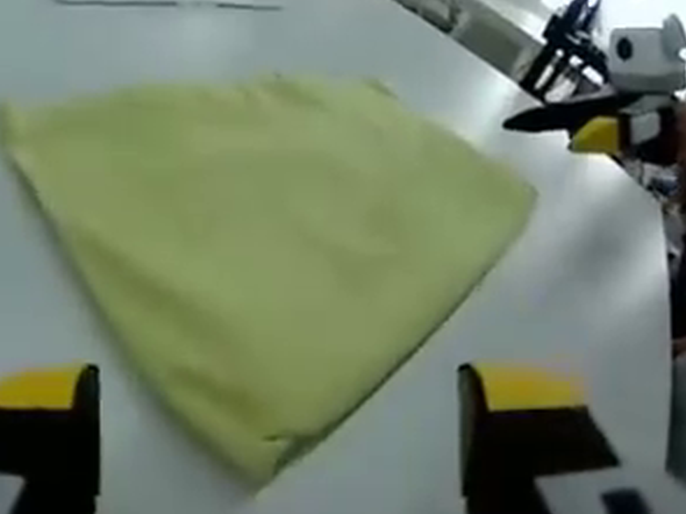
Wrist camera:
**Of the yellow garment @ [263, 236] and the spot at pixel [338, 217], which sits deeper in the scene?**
The spot at pixel [338, 217].

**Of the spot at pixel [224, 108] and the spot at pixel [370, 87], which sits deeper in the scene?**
The spot at pixel [370, 87].

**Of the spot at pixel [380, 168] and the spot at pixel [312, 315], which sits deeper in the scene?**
The spot at pixel [380, 168].

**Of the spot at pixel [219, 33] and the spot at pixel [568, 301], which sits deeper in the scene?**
The spot at pixel [219, 33].

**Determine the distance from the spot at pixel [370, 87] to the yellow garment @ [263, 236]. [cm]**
Roughly 27.5 centimeters.

